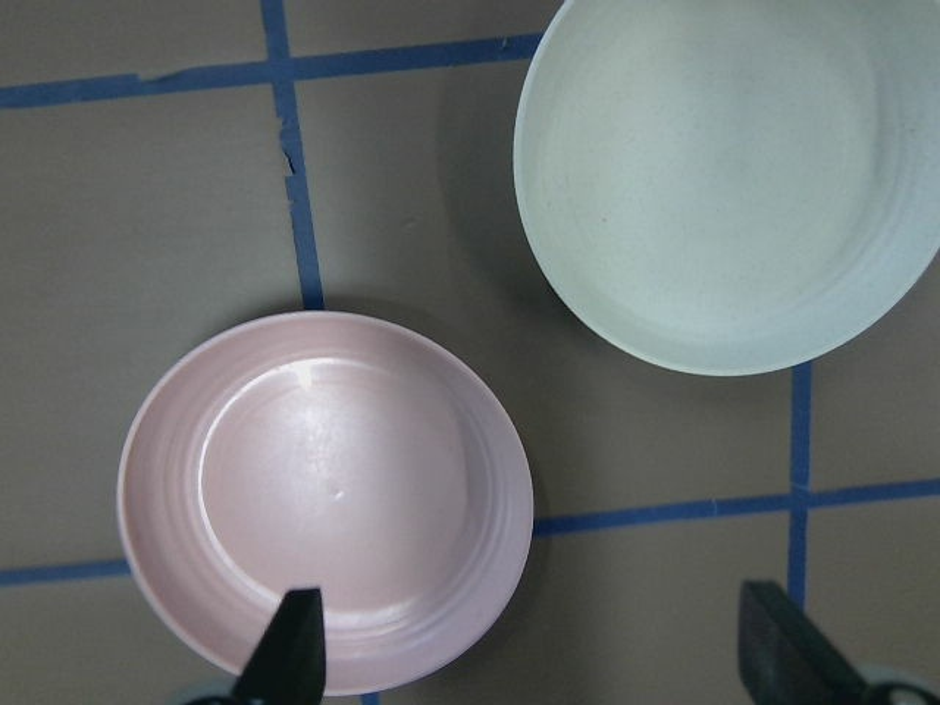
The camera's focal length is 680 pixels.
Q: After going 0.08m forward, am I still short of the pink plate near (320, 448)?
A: Yep
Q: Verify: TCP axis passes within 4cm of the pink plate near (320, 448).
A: Nope
